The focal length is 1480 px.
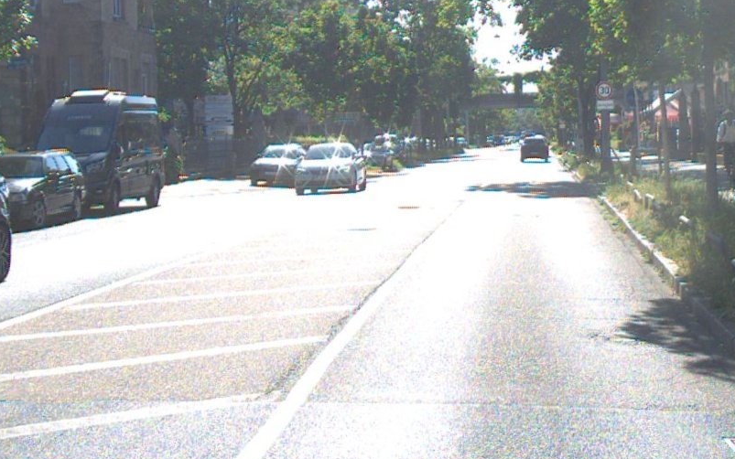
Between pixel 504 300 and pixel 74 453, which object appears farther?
pixel 504 300

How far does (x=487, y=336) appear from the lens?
11641mm

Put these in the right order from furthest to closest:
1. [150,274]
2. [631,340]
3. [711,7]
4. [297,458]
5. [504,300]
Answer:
[711,7] > [150,274] > [504,300] > [631,340] > [297,458]

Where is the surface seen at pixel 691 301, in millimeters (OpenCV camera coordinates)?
(3104, 661, 14018)

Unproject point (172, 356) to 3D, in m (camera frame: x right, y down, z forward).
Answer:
(-1.38, 0.86, 10.80)

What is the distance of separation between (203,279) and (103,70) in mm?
45608

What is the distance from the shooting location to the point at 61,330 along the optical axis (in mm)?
12462

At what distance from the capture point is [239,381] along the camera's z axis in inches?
381

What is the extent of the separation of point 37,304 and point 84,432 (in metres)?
6.67

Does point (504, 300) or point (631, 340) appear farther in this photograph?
point (504, 300)

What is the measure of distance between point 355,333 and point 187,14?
67.9 m

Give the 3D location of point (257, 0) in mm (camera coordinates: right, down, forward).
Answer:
(-5755, -11499, 77949)

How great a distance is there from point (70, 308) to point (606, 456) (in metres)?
7.87

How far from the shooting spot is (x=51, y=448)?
775cm

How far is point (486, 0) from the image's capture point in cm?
5662

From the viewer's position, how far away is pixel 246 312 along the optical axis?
13371 mm

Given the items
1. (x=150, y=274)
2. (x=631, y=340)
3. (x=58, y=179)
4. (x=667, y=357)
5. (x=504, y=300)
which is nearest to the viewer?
(x=667, y=357)

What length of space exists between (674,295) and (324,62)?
171ft

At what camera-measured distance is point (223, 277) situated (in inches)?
664

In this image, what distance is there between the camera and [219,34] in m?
79.0

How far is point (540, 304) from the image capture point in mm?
13987

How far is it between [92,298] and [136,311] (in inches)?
55.9

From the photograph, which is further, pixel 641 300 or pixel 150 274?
pixel 150 274
